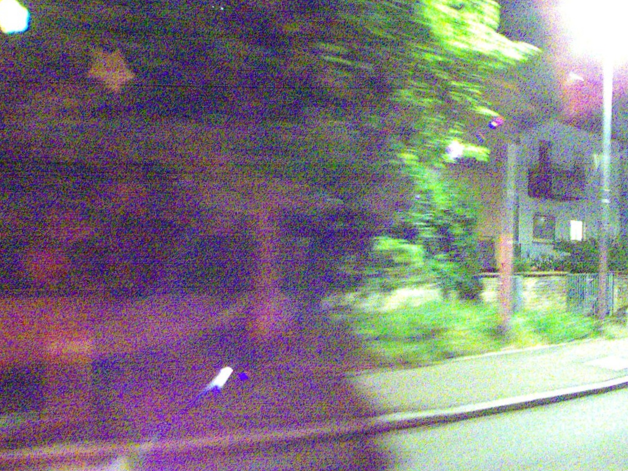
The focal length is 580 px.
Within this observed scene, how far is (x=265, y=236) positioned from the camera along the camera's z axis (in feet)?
26.2

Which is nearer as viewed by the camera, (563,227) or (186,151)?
(186,151)

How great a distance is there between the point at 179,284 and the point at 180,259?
1.25 feet

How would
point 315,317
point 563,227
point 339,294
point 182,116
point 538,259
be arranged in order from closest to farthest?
1. point 182,116
2. point 315,317
3. point 339,294
4. point 538,259
5. point 563,227

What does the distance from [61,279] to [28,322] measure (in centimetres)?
212

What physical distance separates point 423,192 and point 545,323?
3371 millimetres

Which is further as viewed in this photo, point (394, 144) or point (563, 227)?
point (563, 227)

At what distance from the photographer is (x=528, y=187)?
2320 centimetres

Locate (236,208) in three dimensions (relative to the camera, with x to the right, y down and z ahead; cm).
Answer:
(-90, -31, 700)

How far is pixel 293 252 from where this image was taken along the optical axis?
9.02 meters

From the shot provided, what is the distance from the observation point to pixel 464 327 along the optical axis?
875 cm

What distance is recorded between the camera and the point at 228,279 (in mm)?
9338

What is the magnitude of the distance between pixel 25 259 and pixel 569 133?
926 inches

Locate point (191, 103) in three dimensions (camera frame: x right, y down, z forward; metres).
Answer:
(-1.79, -1.86, 8.83)

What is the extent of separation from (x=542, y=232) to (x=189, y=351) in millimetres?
19870

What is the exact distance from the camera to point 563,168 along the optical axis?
25.4m

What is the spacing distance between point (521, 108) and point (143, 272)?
19.0ft

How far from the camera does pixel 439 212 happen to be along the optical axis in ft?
40.2

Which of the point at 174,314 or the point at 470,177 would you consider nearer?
the point at 174,314

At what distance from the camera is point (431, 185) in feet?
37.5

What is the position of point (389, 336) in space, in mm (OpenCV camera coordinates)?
(1076, 1381, 8213)

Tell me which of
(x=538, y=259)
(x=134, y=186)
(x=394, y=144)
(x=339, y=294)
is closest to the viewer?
(x=134, y=186)

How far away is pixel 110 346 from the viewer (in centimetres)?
856
